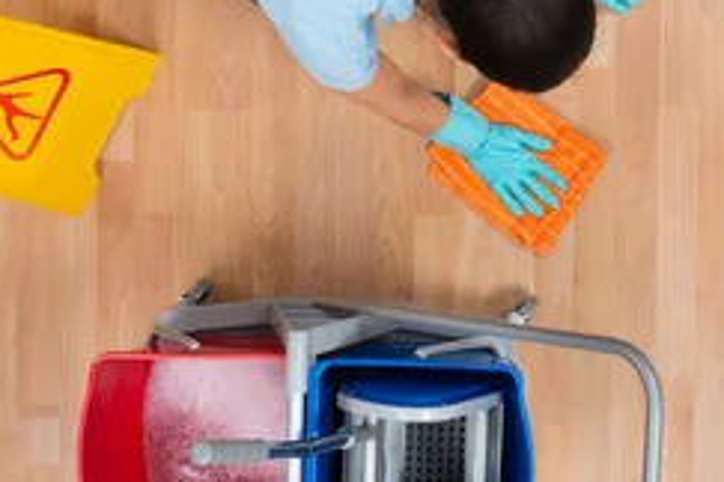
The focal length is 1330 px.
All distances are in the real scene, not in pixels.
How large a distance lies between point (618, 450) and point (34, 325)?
3.16 ft

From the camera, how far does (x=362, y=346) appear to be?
1.82 metres

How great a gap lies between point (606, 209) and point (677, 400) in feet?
1.07

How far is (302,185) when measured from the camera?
2.15 metres

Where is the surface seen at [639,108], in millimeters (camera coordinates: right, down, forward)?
(439, -210, 2079)

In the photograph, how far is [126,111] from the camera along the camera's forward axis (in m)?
2.17

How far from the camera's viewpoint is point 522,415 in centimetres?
166

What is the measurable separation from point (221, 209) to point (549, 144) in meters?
0.54

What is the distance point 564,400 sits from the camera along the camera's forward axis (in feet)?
6.98

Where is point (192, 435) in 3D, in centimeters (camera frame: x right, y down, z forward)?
(-24, 27, 190)

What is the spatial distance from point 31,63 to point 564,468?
103cm

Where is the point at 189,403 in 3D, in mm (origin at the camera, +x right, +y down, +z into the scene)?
(-238, 225, 1886)

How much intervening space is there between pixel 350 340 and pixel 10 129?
614mm

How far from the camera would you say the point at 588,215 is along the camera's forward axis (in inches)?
82.8

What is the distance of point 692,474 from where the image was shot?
6.93 ft

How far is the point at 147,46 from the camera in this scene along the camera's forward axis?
2152mm

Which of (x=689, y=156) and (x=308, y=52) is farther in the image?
(x=689, y=156)

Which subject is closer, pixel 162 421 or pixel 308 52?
pixel 308 52

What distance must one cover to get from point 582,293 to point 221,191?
0.60m

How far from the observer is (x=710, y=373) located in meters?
2.10
